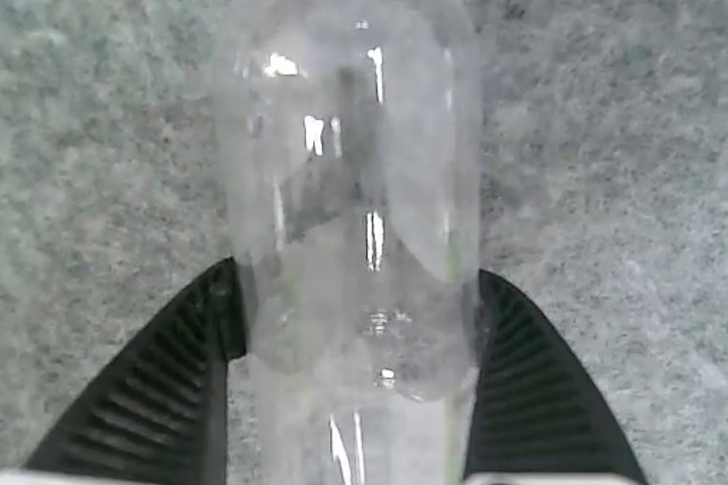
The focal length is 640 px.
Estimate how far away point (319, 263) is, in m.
0.125
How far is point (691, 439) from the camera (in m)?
0.161
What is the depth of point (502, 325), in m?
0.109
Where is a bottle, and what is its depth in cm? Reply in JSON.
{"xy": [349, 120], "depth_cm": 11.5}
